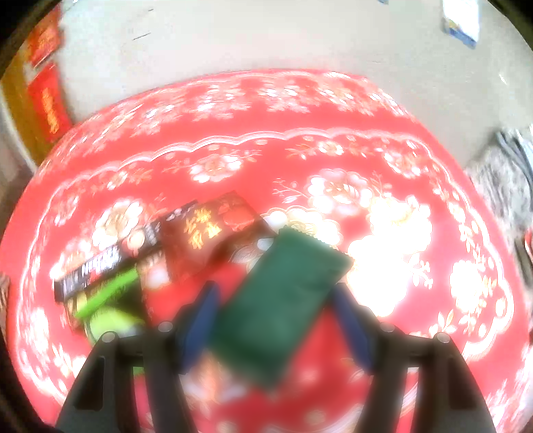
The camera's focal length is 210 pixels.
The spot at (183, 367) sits 5.7 cm from the camera.
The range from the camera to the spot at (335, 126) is 23.6 cm.
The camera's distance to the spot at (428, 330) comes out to 9.5 cm.
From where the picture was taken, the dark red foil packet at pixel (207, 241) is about 11.5 cm away.
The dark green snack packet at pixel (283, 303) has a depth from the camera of 10.7 cm.
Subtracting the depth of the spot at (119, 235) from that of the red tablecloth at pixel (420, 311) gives -4.3 cm.
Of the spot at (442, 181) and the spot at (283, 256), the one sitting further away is the spot at (442, 181).
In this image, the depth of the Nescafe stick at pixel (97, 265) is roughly 11.3 cm.
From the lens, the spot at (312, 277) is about 11.5 cm away.
